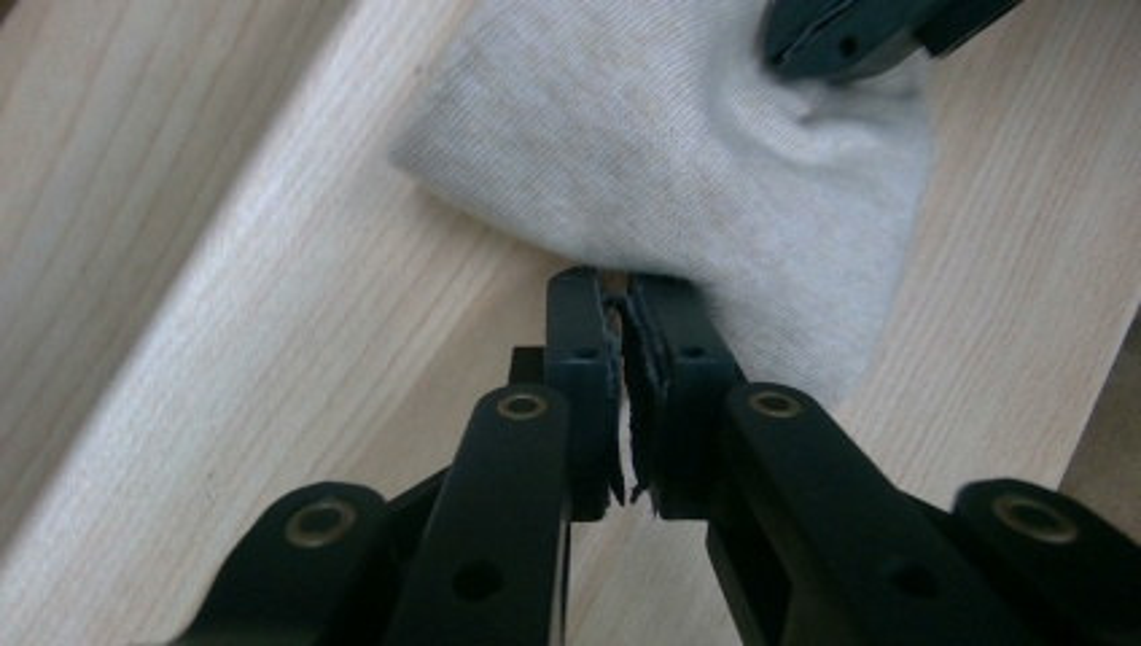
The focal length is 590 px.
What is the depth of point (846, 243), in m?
0.09
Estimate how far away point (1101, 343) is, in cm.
13.0
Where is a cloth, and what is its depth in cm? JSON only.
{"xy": [606, 127], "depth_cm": 8.0}
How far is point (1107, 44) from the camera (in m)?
0.13
